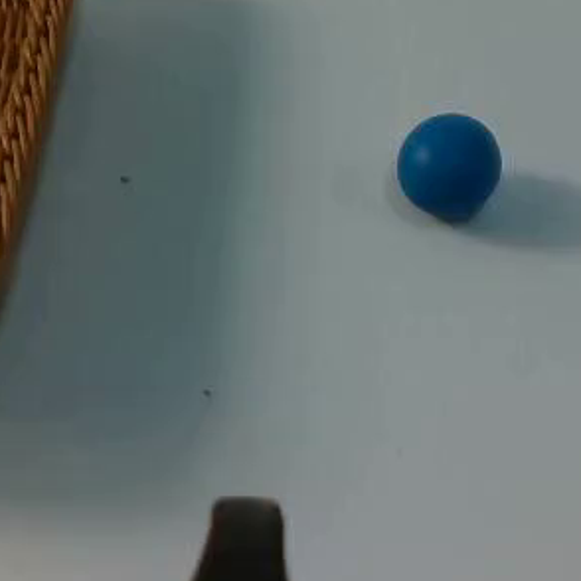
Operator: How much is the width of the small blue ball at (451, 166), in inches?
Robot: Best guess: 1.7 in.
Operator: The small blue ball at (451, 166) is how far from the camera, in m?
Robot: 0.494 m, roughly.
